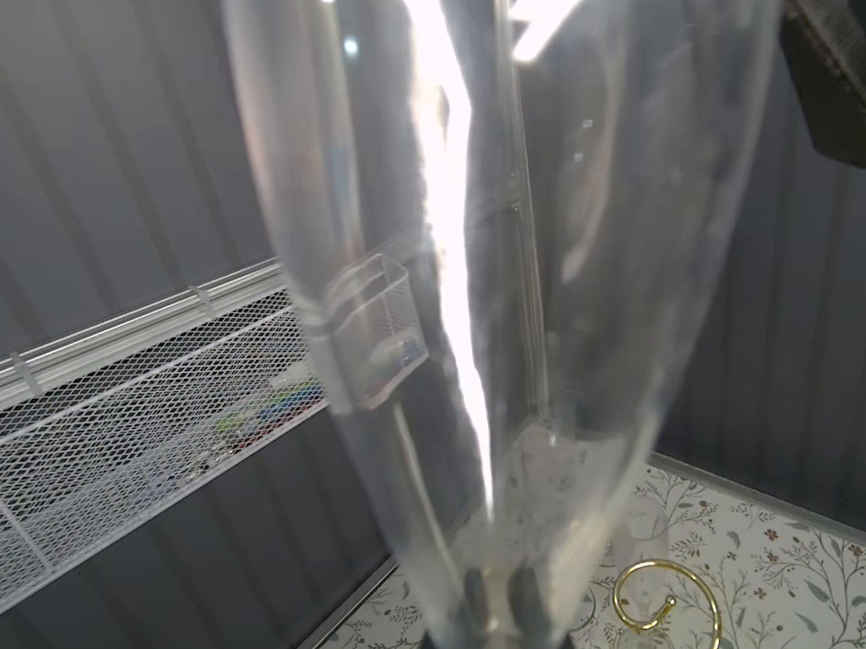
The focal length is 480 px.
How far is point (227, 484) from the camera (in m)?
0.555
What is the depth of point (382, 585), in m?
0.704
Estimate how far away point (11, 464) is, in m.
0.318
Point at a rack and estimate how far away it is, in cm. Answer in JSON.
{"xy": [23, 477], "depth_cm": 32.4}
